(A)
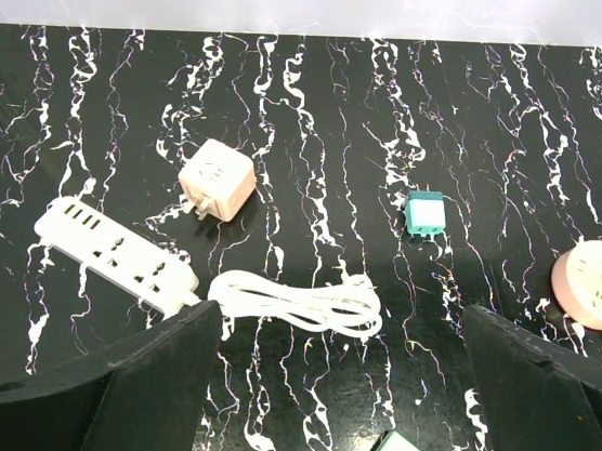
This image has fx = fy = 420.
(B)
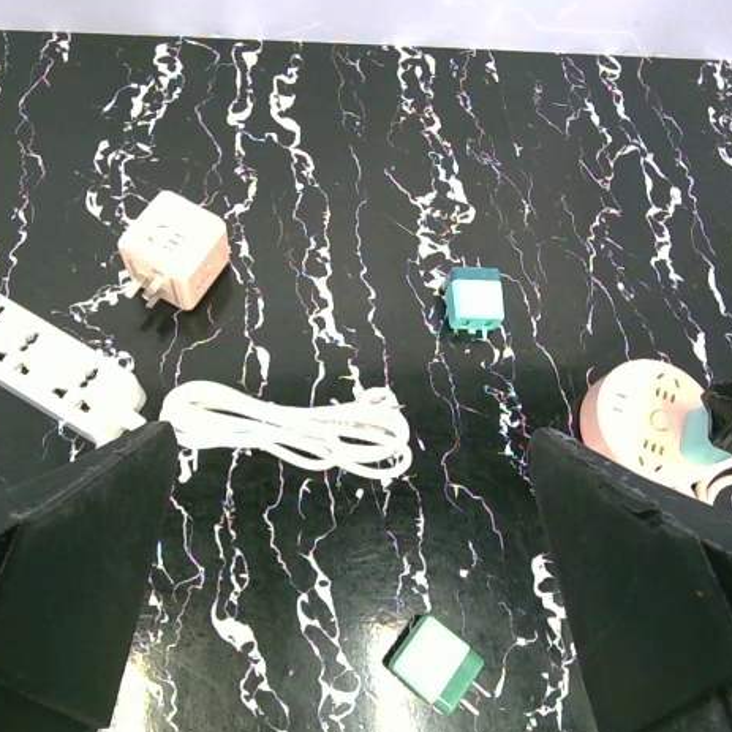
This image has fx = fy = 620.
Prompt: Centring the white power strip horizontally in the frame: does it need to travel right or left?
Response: Right

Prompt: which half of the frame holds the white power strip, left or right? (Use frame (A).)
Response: Left

